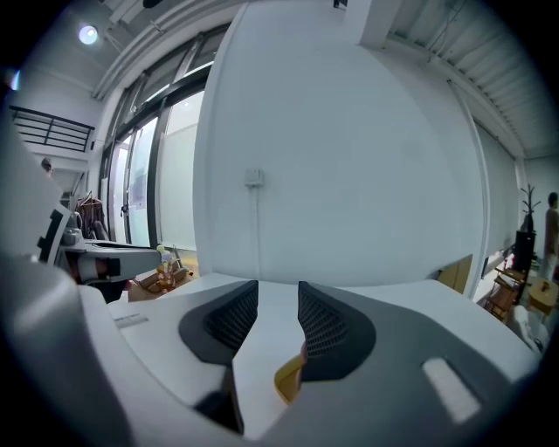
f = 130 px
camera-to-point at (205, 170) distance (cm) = 64.8
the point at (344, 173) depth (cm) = 57.1
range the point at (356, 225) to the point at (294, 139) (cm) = 51.6
